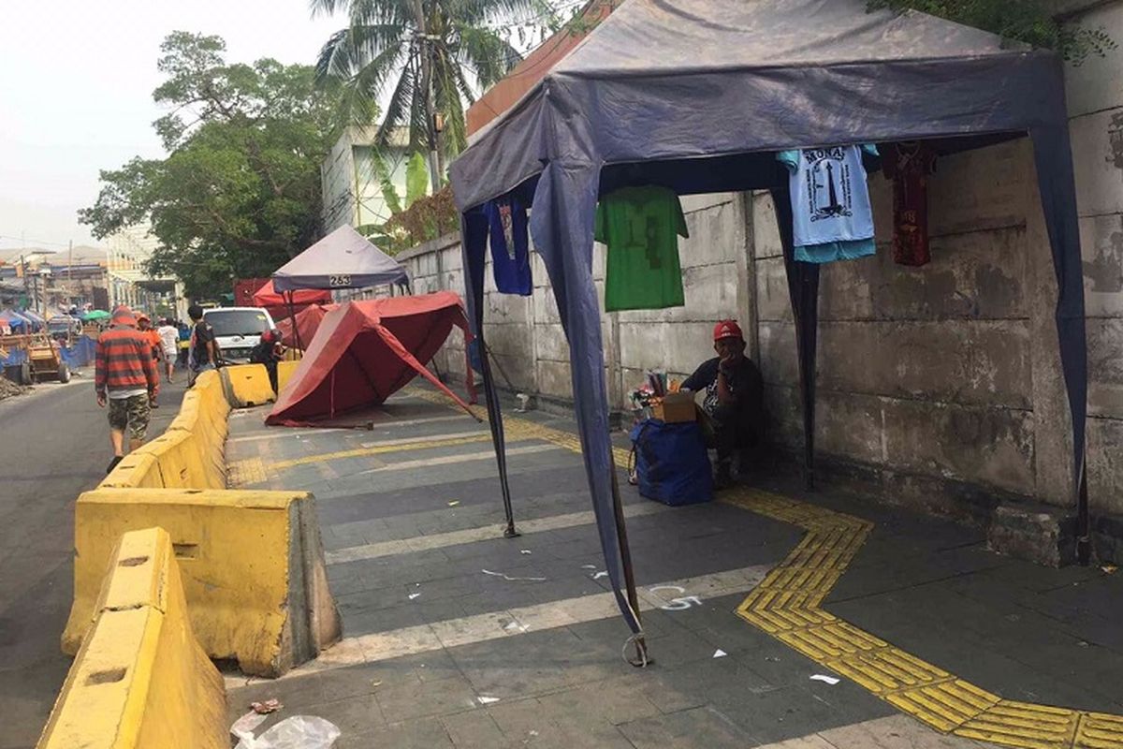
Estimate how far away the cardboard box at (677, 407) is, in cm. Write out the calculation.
Edges: (651, 407), (696, 407)
Actual span ≈ 35.4 cm
Span in the image = 696 - 651 = 45 px
Focal length ≈ 880 px
Distance from the camera = focal length × actual span / span in the image = 880 × 35.4 / 45 = 692.3 cm
